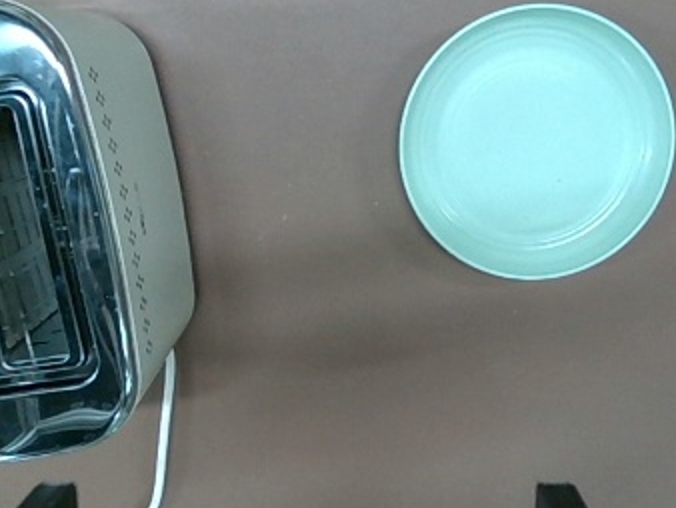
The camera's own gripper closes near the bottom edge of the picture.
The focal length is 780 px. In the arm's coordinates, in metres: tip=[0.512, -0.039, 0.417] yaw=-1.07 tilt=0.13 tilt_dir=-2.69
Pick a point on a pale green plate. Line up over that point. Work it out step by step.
Pale green plate: pixel (537, 143)
Going straight down, the gripper lands at: (348, 166)
Offset right in the image ~ 0.139 m
Offset up in the image ~ 0.016 m
Image right, in the arm's axes = (cos(yaw), sin(yaw)) = (cos(-1.07), sin(-1.07)) = (0.480, -0.877)
Image up, in the arm's axes = (-sin(yaw), cos(yaw)) = (0.877, 0.480)
Move = offset right * image right + offset up * image up = 0.139 * (0.480, -0.877) + 0.016 * (0.877, 0.480) = (0.081, -0.114) m
New position = tip + move = (0.512, -0.039) + (0.081, -0.114) = (0.593, -0.153) m
Length of the move = sqrt(0.081**2 + (-0.114)**2) = 0.140 m
Already lined up (within 0.02 m)? 0.140 >= 0.02, so no
